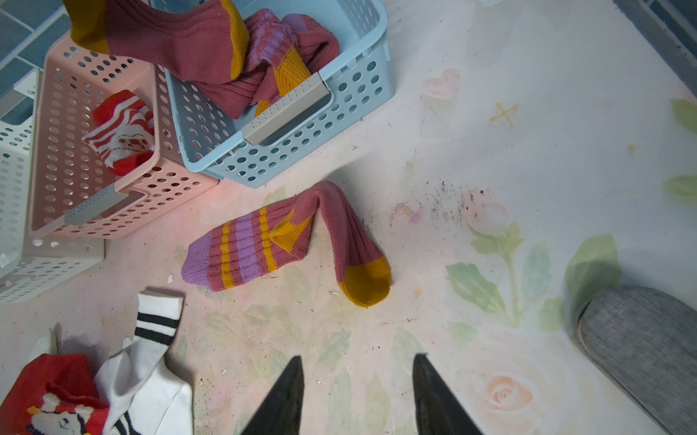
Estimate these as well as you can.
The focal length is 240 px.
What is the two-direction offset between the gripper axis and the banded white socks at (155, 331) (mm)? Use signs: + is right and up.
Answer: -249, -161
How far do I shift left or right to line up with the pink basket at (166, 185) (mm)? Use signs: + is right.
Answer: -220
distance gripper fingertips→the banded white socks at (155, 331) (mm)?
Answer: 334
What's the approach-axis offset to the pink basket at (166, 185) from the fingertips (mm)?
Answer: 213
